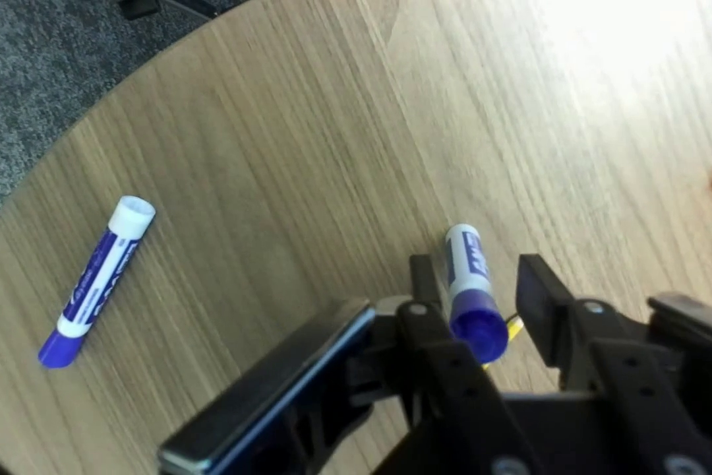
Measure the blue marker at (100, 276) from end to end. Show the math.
Physical size ~ 11.6 cm
Edge pixels: (52, 368), (141, 199)
Size in the image = sqrt((141 - 52)**2 + (368 - 199)**2) = 191 px
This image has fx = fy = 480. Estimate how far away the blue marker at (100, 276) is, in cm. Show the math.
Distance from the camera = focal length * physical size / size in the image = 480 * 11.6 / 191 = 29.2 cm
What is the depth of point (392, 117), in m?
0.26
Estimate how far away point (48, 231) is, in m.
0.29
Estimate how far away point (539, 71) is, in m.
0.24
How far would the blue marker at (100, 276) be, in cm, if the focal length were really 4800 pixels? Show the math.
Distance from the camera = focal length * physical size / size in the image = 4800 * 11.6 / 191 = 291.5 cm
